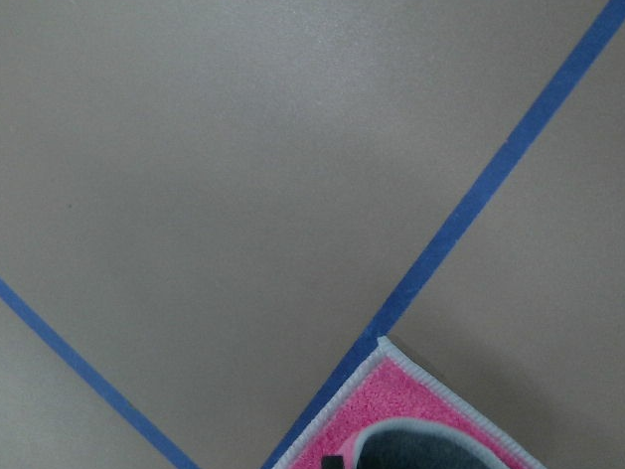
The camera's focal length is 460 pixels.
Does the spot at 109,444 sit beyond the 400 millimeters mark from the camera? No.
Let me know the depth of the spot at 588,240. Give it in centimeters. That's 20.1 centimeters.
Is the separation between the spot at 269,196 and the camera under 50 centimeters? Yes.
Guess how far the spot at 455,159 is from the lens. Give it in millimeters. About 216 millimeters from the camera.
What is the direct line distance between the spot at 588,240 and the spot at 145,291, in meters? 0.227 meters
